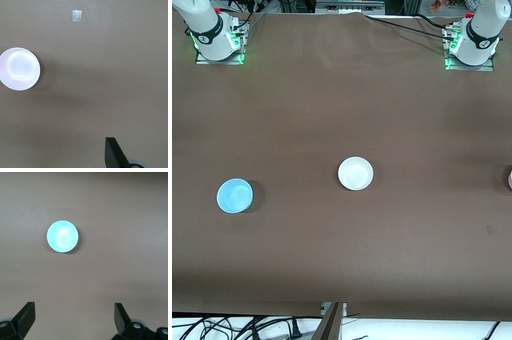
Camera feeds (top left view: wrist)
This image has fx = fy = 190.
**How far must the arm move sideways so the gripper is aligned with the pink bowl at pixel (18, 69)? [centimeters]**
12 centimeters to the left.

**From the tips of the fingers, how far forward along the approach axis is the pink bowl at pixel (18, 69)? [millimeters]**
397 millimeters.

